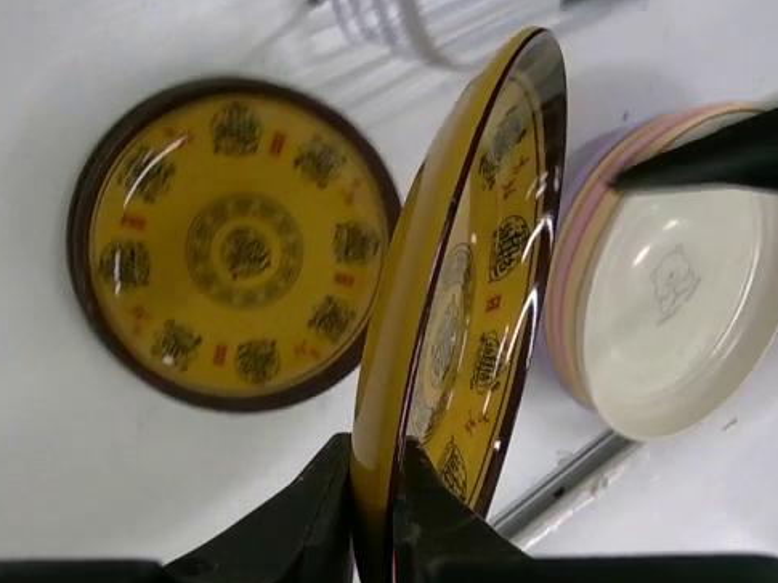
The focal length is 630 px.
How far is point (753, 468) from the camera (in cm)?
58.9
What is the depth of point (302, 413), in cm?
35.0
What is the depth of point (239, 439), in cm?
33.8
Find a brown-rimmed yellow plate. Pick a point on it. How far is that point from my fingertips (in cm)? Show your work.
Where the fingertips would meet: at (372, 448), depth ≈ 14.9 cm
Brown-rimmed yellow plate: at (235, 211), depth ≈ 28.5 cm
Forward = object depth - fingertip depth = 28.5 - 14.9 = 13.6 cm
Right of the fingertips ≈ -6.8 cm
Down from the fingertips ≈ -9.3 cm
Straight-line distance = √(forward² + right² + down²) = √(13.6² + (-6.8)² + (-9.3)²) = 17.8 cm
